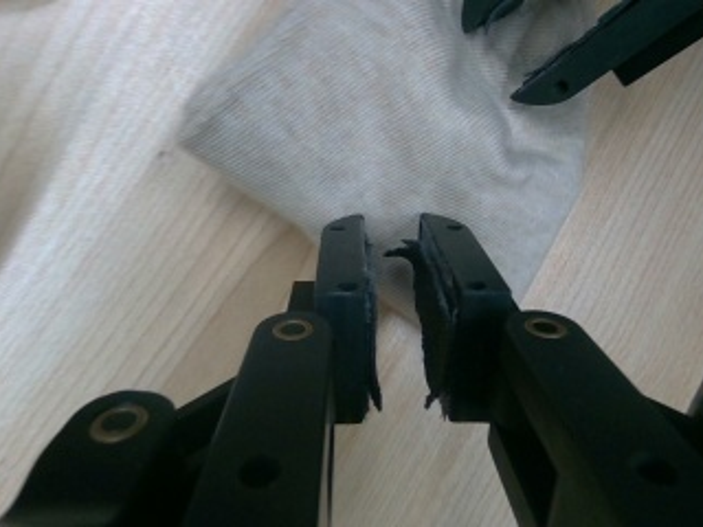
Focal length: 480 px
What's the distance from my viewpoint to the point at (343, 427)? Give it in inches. The z-distance from the camera to the point at (343, 427) is 4.8in.
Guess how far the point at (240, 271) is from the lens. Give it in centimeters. Along the camera's viewing axis, the point at (240, 271) is 11.7cm out.
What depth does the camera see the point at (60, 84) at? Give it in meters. The estimated depth of the point at (60, 84) from the camera is 0.112m.
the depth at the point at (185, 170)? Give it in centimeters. Relative to the camera, the point at (185, 170) sits at a depth of 11.6cm.
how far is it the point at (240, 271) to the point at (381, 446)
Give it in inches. Going straight from the point at (240, 271) to the point at (381, 446) covers 2.3in.
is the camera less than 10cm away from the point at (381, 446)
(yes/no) no
